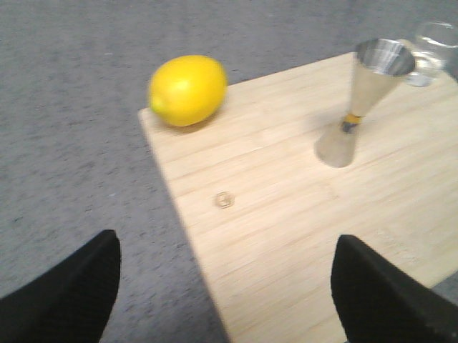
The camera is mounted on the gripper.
If the arm carries something sideways from the lemon to the jigger, which direction does it move across the picture, right or left?
Answer:
right
The jigger sits toward which compass direction, east or west, if this photo was taken with the camera level and looking south?
Answer:
west
